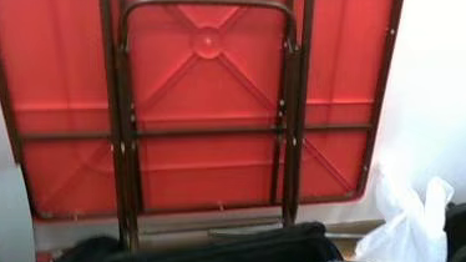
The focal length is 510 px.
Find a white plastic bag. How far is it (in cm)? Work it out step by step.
Pixel: (406, 246)
Edges: (366, 236), (446, 252)
Apparent span = √((446 - 366)² + (252 - 236)²) = 82 px
Real span ≈ 21.4 cm
Distance from the camera = focal length × real span / apparent span = 510 × 21.4 / 82 = 133.1 cm
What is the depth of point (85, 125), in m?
1.11
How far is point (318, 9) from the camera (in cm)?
112.0
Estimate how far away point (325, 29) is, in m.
1.15
